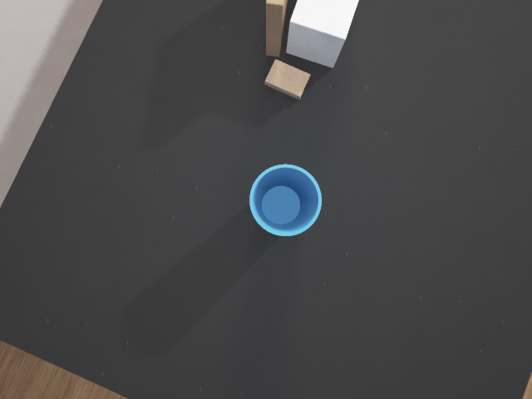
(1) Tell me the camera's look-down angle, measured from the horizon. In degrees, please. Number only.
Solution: 86
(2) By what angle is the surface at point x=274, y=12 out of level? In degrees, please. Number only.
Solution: 90
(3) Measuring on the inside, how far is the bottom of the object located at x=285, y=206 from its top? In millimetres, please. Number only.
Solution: 99
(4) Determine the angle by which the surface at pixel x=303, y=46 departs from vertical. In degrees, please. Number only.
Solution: 0
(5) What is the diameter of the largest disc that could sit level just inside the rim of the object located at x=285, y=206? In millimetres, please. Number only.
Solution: 69
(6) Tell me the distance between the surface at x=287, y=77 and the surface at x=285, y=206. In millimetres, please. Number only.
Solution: 180
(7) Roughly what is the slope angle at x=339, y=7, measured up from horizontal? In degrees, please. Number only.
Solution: 0
